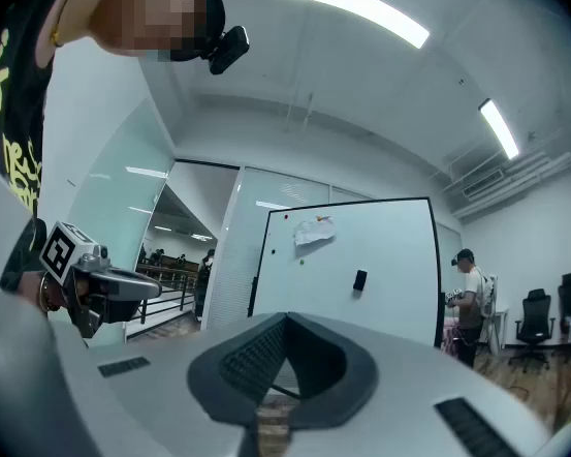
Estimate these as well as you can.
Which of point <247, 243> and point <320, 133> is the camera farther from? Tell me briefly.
Measured from the camera, the farther of point <247, 243> and point <320, 133> is point <320, 133>.
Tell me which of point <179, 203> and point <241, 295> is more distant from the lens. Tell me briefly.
Looking at point <179, 203> and point <241, 295>, the one further back is point <179, 203>.
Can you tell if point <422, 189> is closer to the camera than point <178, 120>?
no
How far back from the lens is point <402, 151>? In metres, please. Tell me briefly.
The distance from the camera to point <402, 151> is 2.43 metres.
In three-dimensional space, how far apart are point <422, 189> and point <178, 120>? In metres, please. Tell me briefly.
Going straight from point <422, 189> to point <178, 120> covers 4.49 metres.
